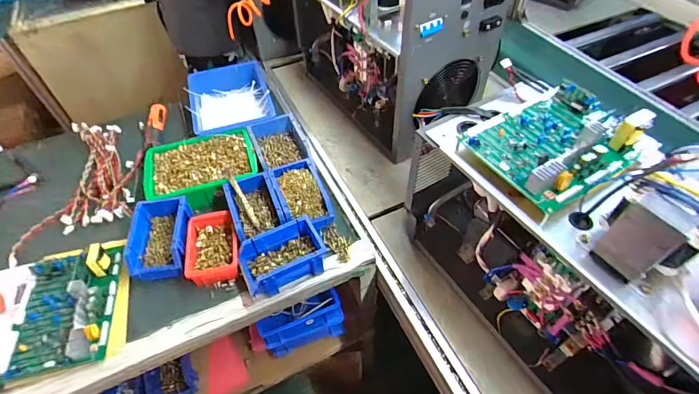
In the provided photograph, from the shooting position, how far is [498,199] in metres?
0.541

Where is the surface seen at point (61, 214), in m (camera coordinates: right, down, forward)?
(-0.656, 0.039, 0.863)

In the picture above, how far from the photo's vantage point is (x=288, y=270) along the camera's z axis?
0.709 metres

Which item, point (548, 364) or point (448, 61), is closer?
point (548, 364)

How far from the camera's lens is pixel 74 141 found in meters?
1.039

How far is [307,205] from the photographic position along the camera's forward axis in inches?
32.10

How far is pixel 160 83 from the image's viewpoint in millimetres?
1780

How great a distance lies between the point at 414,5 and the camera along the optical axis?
0.680 m

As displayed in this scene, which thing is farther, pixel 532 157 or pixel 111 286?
pixel 111 286

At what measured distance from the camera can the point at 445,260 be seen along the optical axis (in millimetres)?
831

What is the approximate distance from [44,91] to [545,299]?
2.033 meters

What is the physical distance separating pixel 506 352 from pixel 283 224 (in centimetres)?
47.5

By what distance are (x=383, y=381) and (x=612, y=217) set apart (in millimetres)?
984

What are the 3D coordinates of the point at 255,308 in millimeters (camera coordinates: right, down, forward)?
(-179, 212, 721)

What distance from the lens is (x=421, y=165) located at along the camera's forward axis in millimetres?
721

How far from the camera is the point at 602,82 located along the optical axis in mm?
985

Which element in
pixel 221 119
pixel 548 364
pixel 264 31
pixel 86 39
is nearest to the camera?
pixel 548 364

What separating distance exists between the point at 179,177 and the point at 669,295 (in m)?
0.888

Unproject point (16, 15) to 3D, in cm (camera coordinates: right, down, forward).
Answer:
(-136.2, -74.3, 154.9)

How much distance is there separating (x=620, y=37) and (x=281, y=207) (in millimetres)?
1983

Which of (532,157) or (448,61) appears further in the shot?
(448,61)

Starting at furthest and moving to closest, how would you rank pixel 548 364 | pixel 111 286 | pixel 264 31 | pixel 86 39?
pixel 86 39
pixel 264 31
pixel 111 286
pixel 548 364

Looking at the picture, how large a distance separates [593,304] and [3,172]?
1.320m
